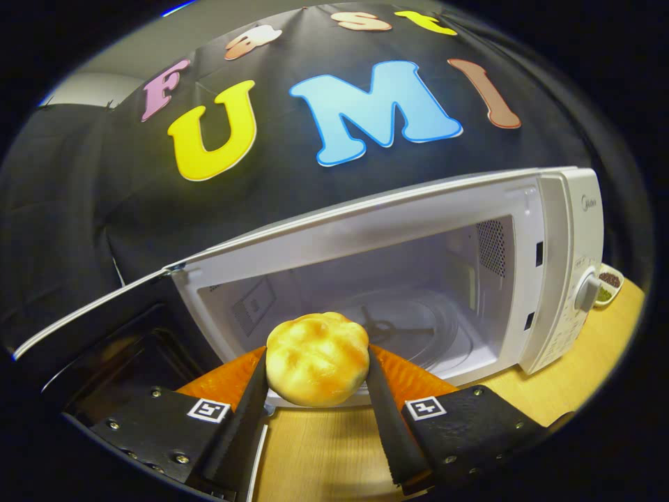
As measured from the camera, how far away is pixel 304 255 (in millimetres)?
149

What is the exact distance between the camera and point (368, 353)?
125 mm

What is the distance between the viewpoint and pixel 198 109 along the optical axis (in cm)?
44.5

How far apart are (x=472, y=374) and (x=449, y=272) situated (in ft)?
0.586

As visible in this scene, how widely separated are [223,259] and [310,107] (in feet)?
1.526

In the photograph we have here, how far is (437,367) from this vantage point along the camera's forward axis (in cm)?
20.1

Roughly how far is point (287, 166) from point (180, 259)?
0.426 meters

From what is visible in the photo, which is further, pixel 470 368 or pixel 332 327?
pixel 470 368

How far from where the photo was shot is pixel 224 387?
0.257 feet

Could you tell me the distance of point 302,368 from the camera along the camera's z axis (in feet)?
0.332

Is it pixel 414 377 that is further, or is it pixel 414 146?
pixel 414 146

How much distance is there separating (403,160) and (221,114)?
0.477 m

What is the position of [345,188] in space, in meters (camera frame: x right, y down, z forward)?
(0.026, -0.151, 0.466)

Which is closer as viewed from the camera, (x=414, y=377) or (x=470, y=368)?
(x=414, y=377)

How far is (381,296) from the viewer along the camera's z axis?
15.43 inches

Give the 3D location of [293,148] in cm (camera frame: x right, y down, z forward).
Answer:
(-8.6, -26.2, 45.3)

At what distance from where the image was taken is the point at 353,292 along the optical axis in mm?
421

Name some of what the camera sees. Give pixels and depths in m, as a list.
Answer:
- bun (317, 358): 0.106 m
- open microwave (395, 279): 0.416 m
